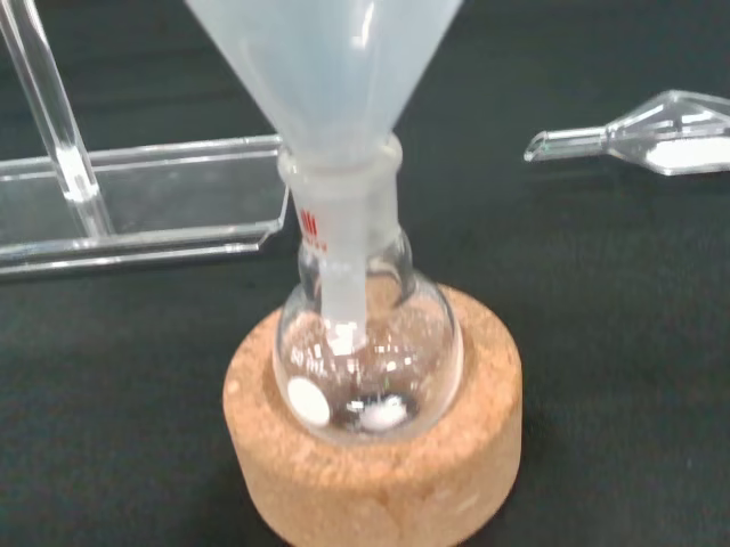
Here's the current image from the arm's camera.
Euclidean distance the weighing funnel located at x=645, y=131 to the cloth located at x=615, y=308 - 10.7 cm
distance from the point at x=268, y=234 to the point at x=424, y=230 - 6.8 cm
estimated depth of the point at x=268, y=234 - 30.4 cm
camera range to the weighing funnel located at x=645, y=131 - 30.8 cm
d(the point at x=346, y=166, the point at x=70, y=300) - 18.4 cm
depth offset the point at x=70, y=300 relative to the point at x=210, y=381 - 4.9 cm
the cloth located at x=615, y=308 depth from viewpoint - 24.0 cm
